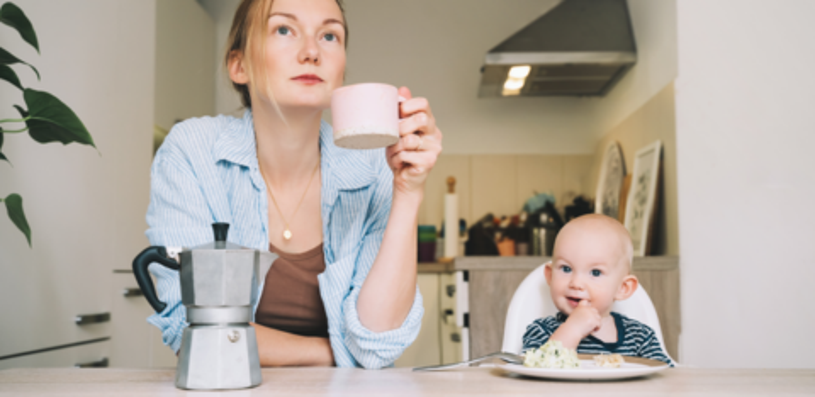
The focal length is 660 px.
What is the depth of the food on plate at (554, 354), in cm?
75.9
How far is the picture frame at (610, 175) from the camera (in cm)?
266.9
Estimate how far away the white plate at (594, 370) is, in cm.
71.9
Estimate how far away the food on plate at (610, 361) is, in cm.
76.1
